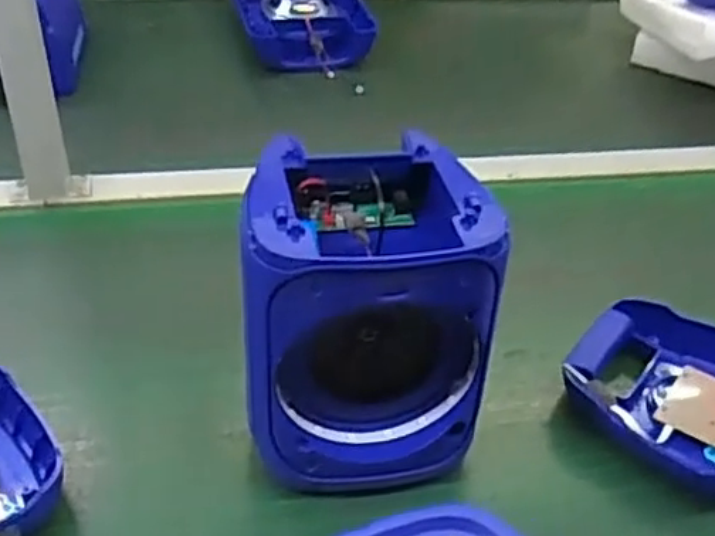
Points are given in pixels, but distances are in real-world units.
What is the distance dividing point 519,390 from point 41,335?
56.1cm

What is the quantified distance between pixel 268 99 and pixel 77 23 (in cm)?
28.6

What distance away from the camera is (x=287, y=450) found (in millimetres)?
600

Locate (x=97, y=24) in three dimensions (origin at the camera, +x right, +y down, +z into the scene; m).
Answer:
(-0.407, -0.380, 1.355)

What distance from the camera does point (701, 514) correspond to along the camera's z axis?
26.20 inches

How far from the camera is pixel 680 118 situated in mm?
1270

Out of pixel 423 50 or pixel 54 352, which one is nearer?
pixel 54 352

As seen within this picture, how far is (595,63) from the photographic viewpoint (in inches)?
55.75

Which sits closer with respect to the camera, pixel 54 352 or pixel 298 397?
pixel 298 397

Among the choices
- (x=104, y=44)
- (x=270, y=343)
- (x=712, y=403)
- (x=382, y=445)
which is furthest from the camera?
(x=104, y=44)

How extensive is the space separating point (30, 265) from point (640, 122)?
871 millimetres

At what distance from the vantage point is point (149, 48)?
1.346 metres

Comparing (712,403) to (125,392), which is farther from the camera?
(125,392)

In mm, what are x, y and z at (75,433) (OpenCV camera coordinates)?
(-224, 131, 674)

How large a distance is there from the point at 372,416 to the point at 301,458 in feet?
0.208

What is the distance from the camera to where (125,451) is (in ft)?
3.480

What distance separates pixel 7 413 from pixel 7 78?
1.145ft

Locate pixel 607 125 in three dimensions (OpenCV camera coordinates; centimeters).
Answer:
(36.9, -21.0, 126.0)

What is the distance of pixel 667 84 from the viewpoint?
131.6cm

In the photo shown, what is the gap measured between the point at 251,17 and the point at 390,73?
0.244 m

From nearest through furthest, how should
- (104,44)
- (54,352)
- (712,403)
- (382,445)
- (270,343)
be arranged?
(270,343)
(382,445)
(712,403)
(54,352)
(104,44)

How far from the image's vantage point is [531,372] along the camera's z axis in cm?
75.6

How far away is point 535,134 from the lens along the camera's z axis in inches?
49.01
